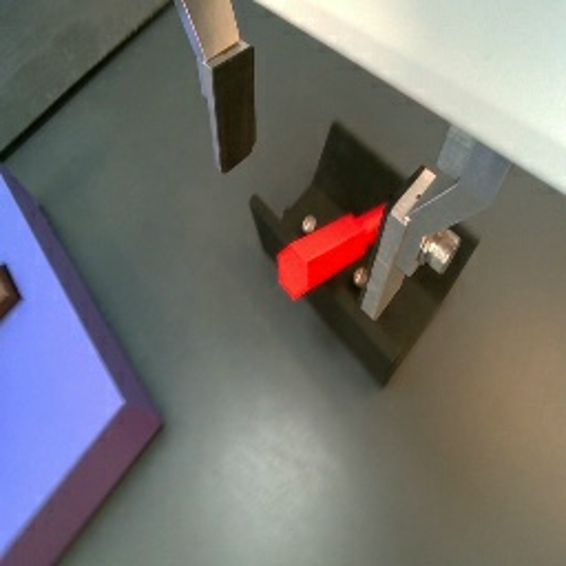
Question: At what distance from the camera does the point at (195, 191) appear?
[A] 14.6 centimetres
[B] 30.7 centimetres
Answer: [B] 30.7 centimetres

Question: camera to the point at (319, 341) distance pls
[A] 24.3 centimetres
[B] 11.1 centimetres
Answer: [A] 24.3 centimetres

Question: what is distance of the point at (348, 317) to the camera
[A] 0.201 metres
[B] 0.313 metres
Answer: [A] 0.201 metres

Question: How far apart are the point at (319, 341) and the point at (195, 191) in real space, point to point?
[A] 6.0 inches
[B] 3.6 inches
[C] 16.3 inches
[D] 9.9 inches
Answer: [A] 6.0 inches

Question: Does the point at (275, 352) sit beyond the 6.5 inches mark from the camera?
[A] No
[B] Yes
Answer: [B] Yes

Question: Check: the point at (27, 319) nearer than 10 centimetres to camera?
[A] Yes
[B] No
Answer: [B] No

